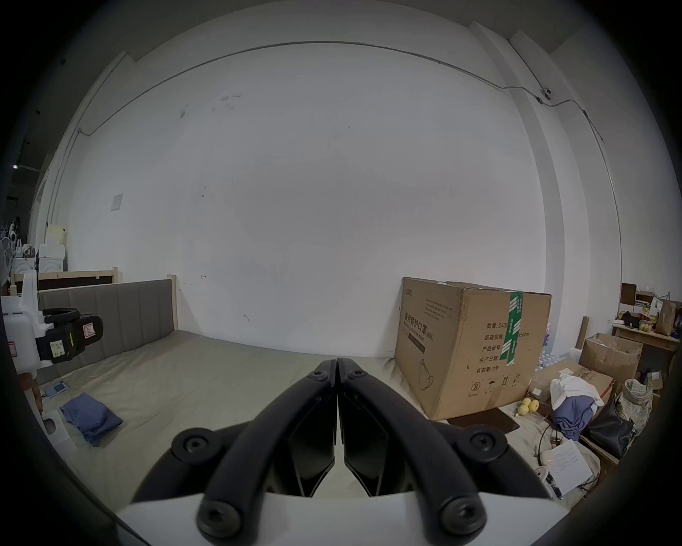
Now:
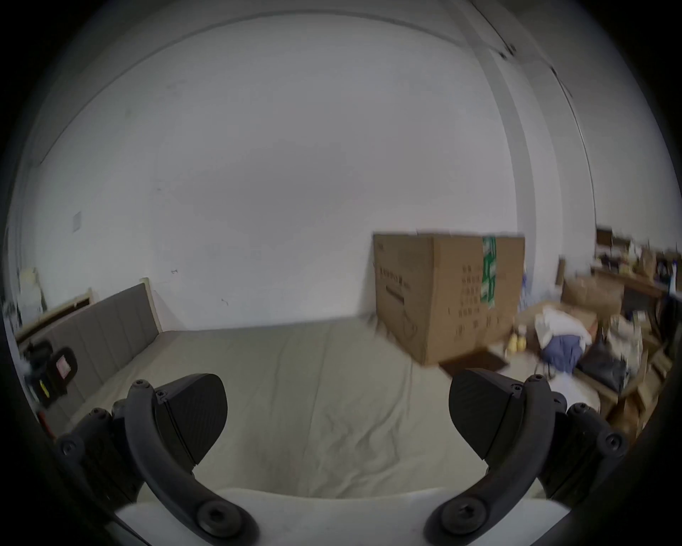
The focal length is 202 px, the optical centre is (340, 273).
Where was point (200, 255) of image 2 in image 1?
[232, 267]
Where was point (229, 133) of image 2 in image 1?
[279, 158]
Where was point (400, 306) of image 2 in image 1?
[419, 354]
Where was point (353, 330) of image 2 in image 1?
[368, 371]
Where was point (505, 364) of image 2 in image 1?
[516, 426]
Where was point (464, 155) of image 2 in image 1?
[500, 208]
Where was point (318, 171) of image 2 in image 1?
[358, 210]
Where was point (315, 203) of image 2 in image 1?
[352, 240]
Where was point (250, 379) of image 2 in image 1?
[256, 397]
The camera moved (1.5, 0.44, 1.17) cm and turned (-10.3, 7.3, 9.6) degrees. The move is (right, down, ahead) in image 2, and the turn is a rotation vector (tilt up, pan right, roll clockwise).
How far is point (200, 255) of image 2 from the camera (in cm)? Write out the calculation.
Match in image 1: (232, 267)
Lens distortion: too large to triangulate
Depth ≈ 100.9 cm
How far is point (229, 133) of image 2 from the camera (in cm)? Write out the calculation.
Match in image 1: (279, 158)
Lens distortion: too large to triangulate
Depth ≈ 89.9 cm
